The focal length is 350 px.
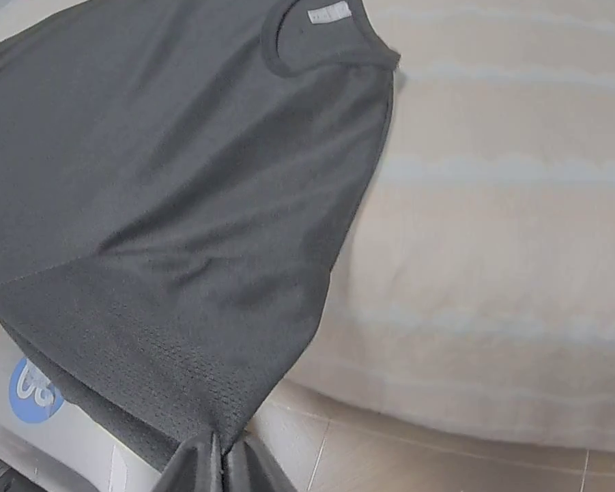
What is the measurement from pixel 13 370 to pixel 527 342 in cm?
47.1

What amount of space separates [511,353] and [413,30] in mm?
211

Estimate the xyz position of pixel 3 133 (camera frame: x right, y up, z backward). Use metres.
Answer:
(-0.285, 0.114, -0.248)

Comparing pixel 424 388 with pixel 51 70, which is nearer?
pixel 424 388

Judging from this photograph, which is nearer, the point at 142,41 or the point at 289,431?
the point at 142,41

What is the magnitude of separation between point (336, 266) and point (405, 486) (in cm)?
44.4

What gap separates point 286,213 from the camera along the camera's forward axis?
0.160 metres

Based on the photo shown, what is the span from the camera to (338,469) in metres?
0.466

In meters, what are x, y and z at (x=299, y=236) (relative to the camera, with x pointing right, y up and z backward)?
(-0.003, 0.004, -0.155)

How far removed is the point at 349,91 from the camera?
19.7cm

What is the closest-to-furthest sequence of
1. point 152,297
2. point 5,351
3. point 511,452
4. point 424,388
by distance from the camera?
point 152,297 < point 424,388 < point 5,351 < point 511,452

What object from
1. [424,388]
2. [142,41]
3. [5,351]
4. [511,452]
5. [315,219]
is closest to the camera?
[315,219]

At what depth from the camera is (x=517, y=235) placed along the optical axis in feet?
0.501

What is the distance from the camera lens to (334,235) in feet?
0.534

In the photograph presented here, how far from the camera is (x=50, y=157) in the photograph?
21.3 centimetres

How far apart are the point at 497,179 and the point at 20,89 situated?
0.440 metres

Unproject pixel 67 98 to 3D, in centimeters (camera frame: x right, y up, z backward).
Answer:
(-20.4, 13.5, -24.9)

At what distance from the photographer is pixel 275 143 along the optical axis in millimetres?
186

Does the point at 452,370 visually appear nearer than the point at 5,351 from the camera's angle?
Yes

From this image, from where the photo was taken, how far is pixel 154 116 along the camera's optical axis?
0.206 metres

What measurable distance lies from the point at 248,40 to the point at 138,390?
0.242m

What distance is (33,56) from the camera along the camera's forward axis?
12.83 inches

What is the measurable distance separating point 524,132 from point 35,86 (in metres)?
0.418
